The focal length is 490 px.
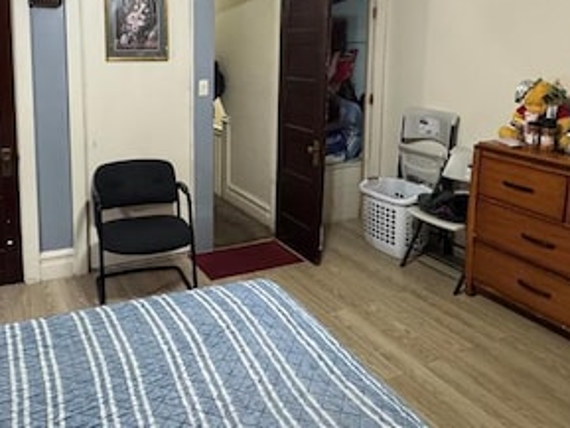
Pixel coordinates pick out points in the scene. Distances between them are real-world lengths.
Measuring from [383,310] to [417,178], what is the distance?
1.38 metres

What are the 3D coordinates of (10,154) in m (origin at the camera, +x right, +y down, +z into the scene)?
(-1.70, -0.37, 2.83)

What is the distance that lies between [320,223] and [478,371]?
1.31 metres

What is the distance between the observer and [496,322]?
3058 millimetres

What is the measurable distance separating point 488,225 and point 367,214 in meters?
1.01

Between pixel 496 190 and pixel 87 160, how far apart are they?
98.2 inches

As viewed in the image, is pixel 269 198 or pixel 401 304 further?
pixel 269 198

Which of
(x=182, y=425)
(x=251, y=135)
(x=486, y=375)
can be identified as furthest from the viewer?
(x=251, y=135)

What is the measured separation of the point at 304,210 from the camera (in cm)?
370

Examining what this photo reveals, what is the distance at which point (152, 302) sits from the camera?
1.87m

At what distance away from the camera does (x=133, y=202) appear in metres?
3.17

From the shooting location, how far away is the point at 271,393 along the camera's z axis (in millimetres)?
1464

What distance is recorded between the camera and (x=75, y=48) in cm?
282

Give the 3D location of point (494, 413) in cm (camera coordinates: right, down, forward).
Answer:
(82, 76, 239)

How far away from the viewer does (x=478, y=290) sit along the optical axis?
3.31m

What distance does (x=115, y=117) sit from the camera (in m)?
3.16

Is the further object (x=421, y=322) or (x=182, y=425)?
(x=421, y=322)

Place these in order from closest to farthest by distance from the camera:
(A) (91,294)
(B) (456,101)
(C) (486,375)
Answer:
1. (C) (486,375)
2. (A) (91,294)
3. (B) (456,101)

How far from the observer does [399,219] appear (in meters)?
3.69

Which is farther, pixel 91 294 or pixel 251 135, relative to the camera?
pixel 251 135

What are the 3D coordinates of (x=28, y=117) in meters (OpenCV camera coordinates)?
(-1.59, -0.60, 2.80)

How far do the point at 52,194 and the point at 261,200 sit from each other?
190 centimetres

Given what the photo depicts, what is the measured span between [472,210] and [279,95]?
5.13ft
